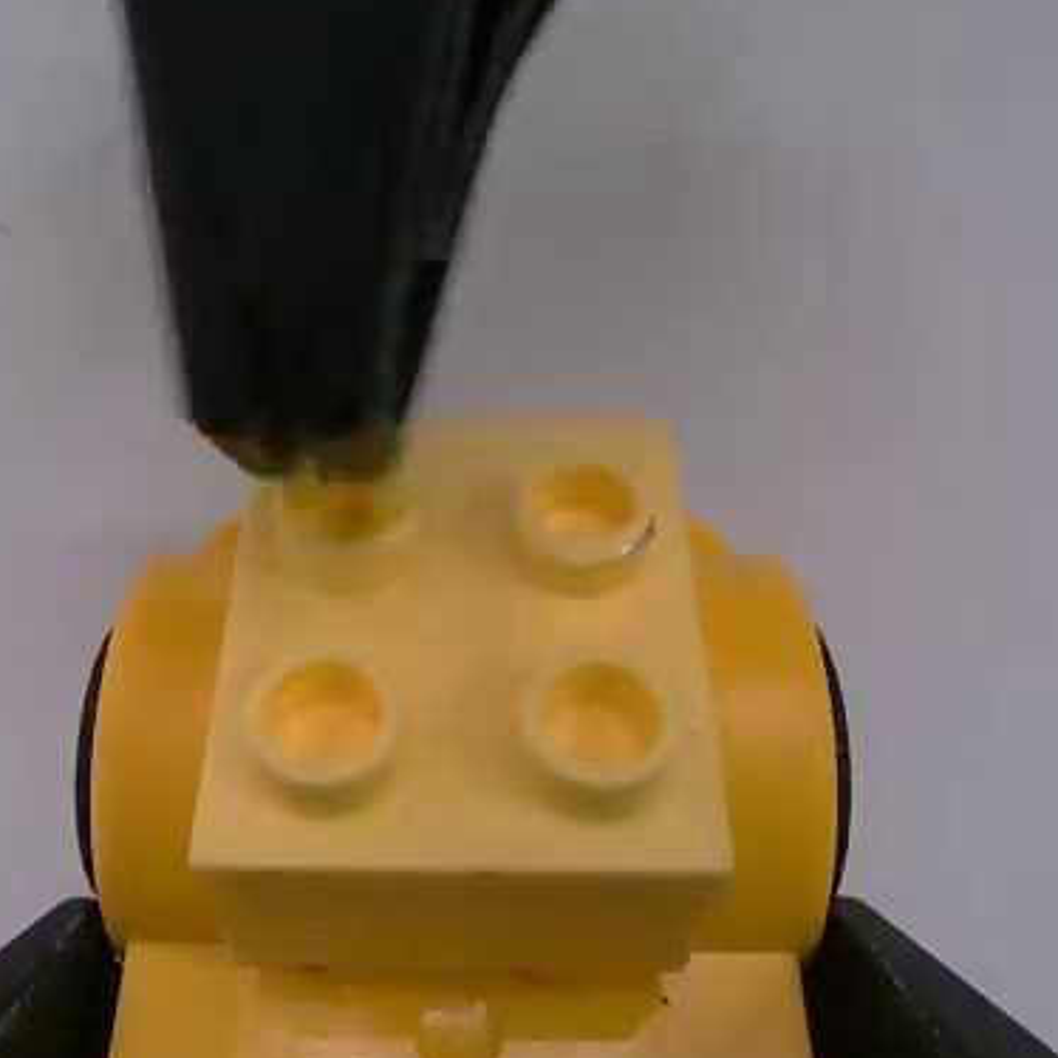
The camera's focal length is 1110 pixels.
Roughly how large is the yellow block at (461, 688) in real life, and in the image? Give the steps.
Real span ≈ 3.9 cm
Edge pixels: (461, 425), (461, 971)
Span in the image = 971 - 425 = 546 px
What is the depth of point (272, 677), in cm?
7.0
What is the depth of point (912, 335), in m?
0.144
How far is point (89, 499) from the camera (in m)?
0.134
